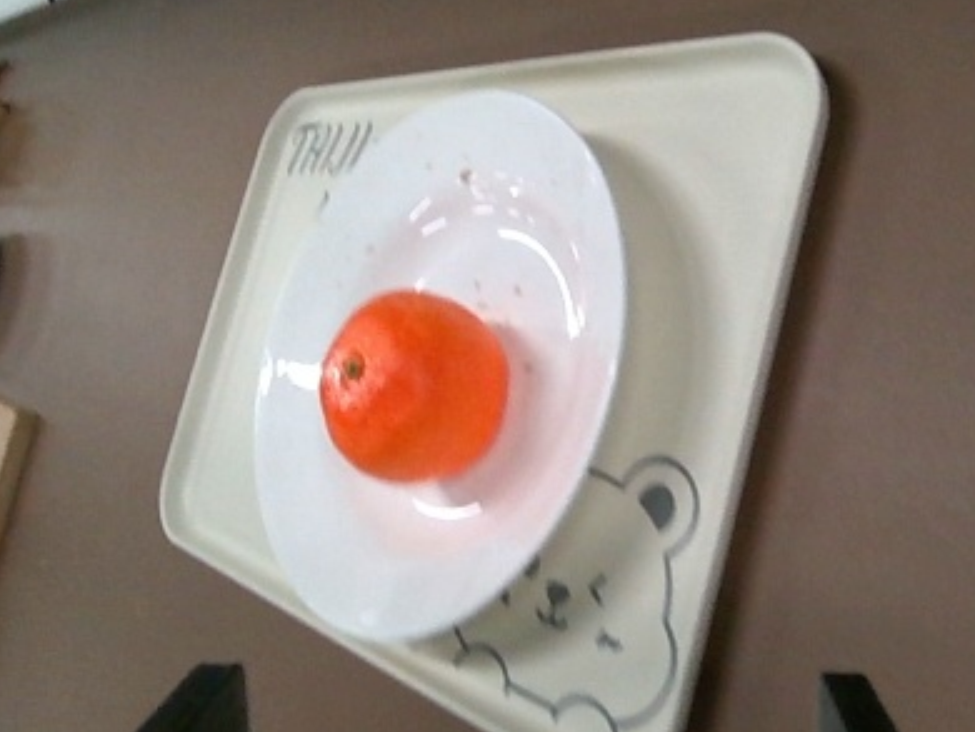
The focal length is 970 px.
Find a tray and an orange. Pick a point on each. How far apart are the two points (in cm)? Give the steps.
Tray: at (573, 668), depth ≈ 34.4 cm
Orange: at (416, 368), depth ≈ 36.1 cm
Offset in the image plane ≈ 12.2 cm
Depth offset = 36.1 - 34.4 = 1.7 cm
Distance = √(offset in the image plane² + depth offset²) = √(12.2² + 1.7²) = 12.3 cm
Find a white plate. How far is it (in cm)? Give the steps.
Location: (478, 201)
Opposite edges: (339, 628), (540, 106)
Size in the image = √((540 - 339)² + (628 - 106)²) = 559 px
Physical size ≈ 23.6 cm
Distance = focal length · physical size / size in the image = 970 · 23.6 / 559 = 41.0 cm
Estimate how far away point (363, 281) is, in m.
0.471
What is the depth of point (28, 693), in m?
0.631
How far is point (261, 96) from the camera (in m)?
0.621
